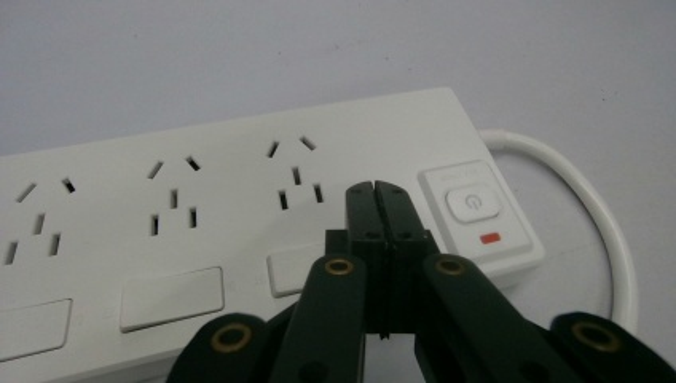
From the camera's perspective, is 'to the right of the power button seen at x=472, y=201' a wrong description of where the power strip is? yes
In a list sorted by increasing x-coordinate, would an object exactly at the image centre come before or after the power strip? after
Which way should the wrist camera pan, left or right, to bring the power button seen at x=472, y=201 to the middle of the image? right
